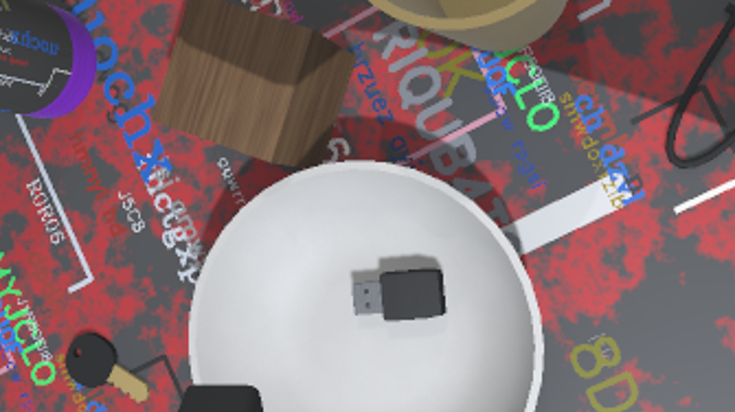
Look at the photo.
| 3D distance between the block near (253, 84) and the bowl near (369, 378) | 11.9cm |
| 3D distance between the spot at pixel (560, 150) and the plug near (402, 294) | 8.0cm |
| 3D distance between the key near (102, 367) and the spot at pixel (494, 150) | 18.8cm |
| 3D distance between the spot at pixel (154, 71) and the spot at pixel (288, 382) | 14.0cm |
| 3D distance between the spot at pixel (490, 191) and the spot at pixel (246, 36) | 10.4cm |
| closer: the key near (102, 367) or the plug near (402, 294) | The plug |
| the spot at pixel (288, 382) z distance from camera | 31.6cm |
| closest between the block near (253, 84) and the spot at pixel (154, 71) | The block near (253, 84) |
